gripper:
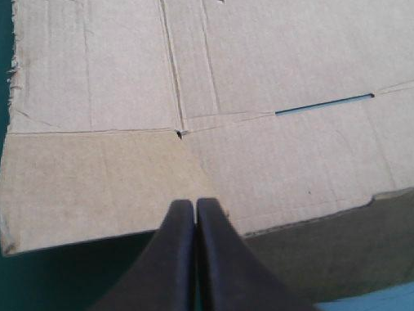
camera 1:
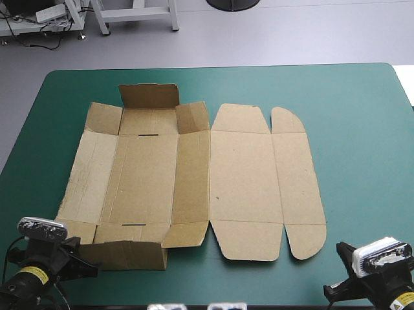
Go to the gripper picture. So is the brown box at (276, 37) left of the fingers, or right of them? right
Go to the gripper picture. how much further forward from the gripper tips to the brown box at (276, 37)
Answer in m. 0.169
